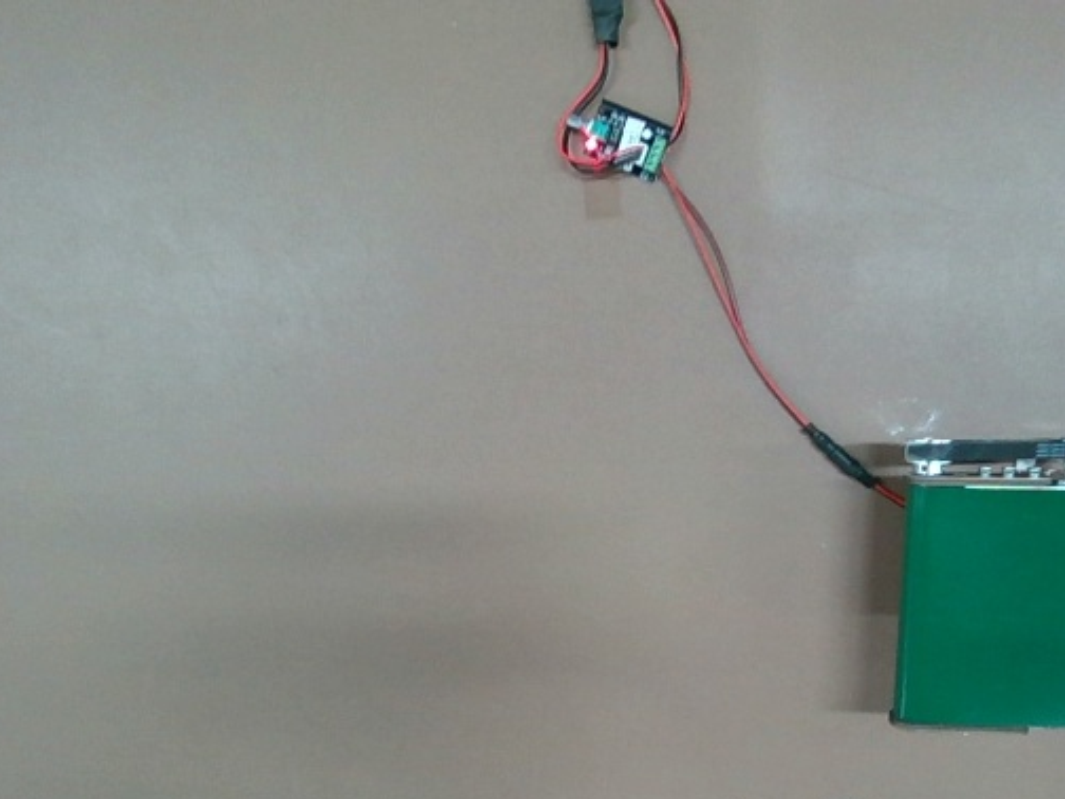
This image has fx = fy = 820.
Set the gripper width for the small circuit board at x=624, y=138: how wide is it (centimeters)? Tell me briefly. Measured across, the small circuit board at x=624, y=138 comes to 3.3 cm.
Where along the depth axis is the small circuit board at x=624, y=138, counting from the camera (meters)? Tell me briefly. The depth of the small circuit board at x=624, y=138 is 0.510 m.
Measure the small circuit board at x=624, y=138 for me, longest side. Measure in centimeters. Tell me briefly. The object referred to as the small circuit board at x=624, y=138 is roughly 5.2 cm long.
